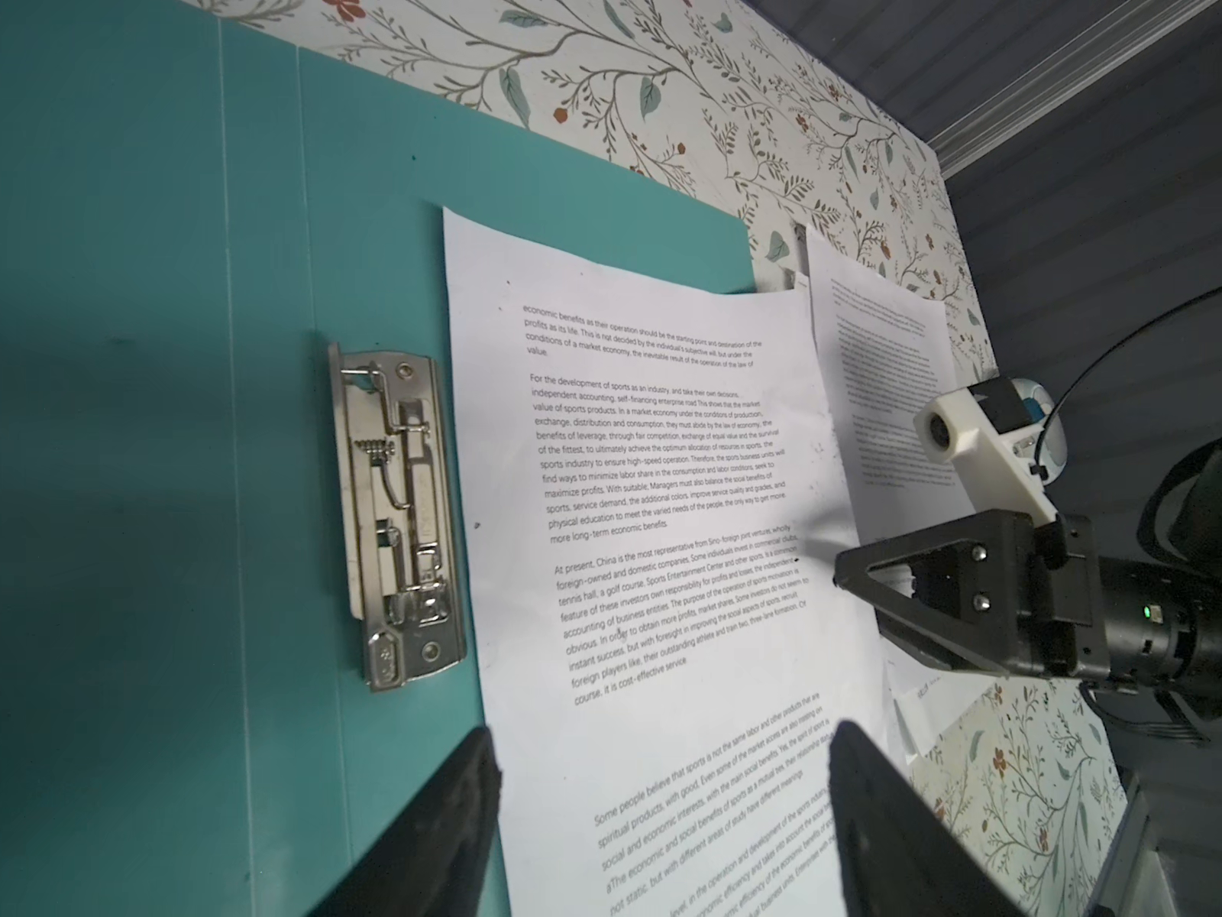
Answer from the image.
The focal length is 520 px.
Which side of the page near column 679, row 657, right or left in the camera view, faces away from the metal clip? Right.
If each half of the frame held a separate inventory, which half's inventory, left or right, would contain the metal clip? Left.
